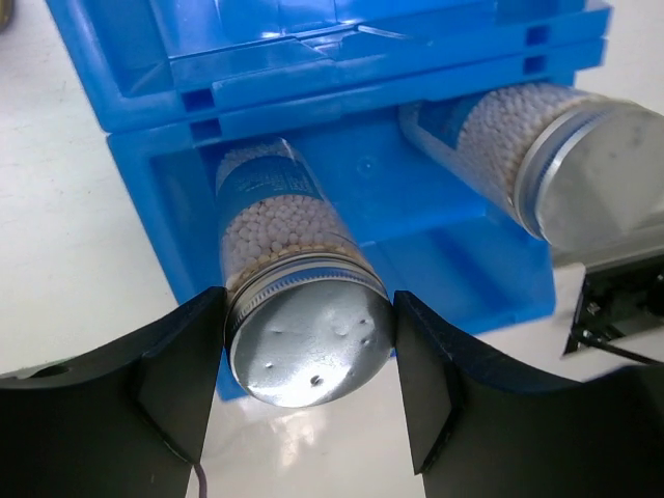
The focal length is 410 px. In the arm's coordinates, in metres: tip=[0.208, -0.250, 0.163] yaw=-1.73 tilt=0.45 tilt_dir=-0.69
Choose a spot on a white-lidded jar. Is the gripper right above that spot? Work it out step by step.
White-lidded jar: at (565, 158)
Where the gripper would land: (309, 298)
Offset right in the picture ≈ 0.092 m
Offset up in the picture ≈ 0.047 m
Picture right, in the arm's axes = (cos(yaw), sin(yaw)) = (cos(-1.73), sin(-1.73)) = (-0.159, -0.987)
Picture up, in the arm's axes = (-sin(yaw), cos(yaw)) = (0.987, -0.159)
Move = offset right × picture right + offset up × picture up = 0.092 × (-0.159, -0.987) + 0.047 × (0.987, -0.159) = (0.032, -0.098) m
New position = tip + move = (0.208, -0.250) + (0.032, -0.098) = (0.240, -0.348) m
Distance to move = √(0.032² + (-0.098)²) = 0.103 m
Lined up (within 0.02 m)? 0.103 ≥ 0.02, so no
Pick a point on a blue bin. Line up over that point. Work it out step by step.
Blue bin: at (160, 82)
Where the gripper would land: (309, 298)
Offset right in the picture ≈ -0.046 m
Offset up in the picture ≈ 0.069 m
Picture right, in the arm's axes = (cos(yaw), sin(yaw)) = (cos(-1.73), sin(-1.73)) = (-0.159, -0.987)
Picture up, in the arm's axes = (-sin(yaw), cos(yaw)) = (0.987, -0.159)
Move = offset right × picture right + offset up × picture up = -0.046 × (-0.159, -0.987) + 0.069 × (0.987, -0.159) = (0.075, 0.034) m
New position = tip + move = (0.208, -0.250) + (0.075, 0.034) = (0.283, -0.216) m
Distance to move = √(0.075² + 0.034²) = 0.082 m
Already lined up (within 0.02 m)? 0.082 ≥ 0.02, so no
